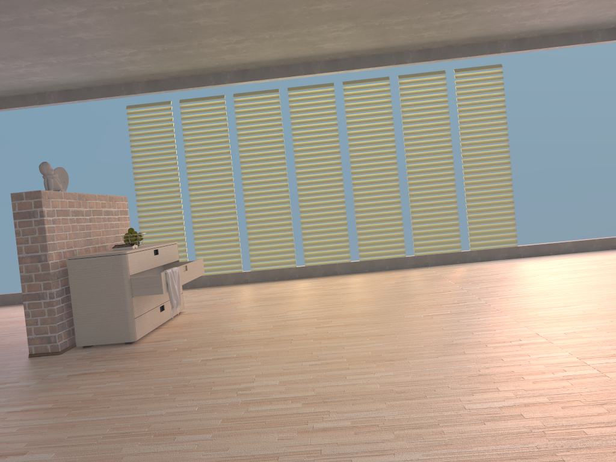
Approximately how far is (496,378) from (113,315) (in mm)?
2432

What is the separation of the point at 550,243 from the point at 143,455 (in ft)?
17.9

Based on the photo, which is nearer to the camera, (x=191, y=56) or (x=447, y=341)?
(x=447, y=341)

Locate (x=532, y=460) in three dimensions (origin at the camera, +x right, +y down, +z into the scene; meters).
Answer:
(0.62, 0.64, 1.48)

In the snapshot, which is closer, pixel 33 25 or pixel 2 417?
pixel 2 417

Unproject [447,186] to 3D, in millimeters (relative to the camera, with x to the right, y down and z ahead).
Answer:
(1600, -515, 6129)

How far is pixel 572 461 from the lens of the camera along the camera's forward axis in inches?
57.2

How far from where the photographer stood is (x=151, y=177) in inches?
248

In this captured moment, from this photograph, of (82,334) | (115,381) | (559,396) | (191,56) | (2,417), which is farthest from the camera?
(191,56)

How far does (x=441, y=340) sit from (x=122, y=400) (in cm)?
162

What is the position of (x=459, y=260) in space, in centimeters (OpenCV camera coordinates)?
(174, 33, 612)

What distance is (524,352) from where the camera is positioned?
249 cm

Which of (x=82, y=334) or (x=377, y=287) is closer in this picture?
(x=82, y=334)

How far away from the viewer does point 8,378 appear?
116 inches

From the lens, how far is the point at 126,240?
4.21 metres

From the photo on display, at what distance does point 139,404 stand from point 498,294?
2769mm

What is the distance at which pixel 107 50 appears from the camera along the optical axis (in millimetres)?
5071

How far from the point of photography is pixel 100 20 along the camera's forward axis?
14.2ft

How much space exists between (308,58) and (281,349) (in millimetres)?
3930

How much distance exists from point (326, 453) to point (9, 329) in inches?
157

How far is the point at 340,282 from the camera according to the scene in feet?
18.2

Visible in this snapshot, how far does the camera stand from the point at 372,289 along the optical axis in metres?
4.85

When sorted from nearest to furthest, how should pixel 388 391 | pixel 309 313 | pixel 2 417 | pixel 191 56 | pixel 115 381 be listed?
pixel 388 391, pixel 2 417, pixel 115 381, pixel 309 313, pixel 191 56
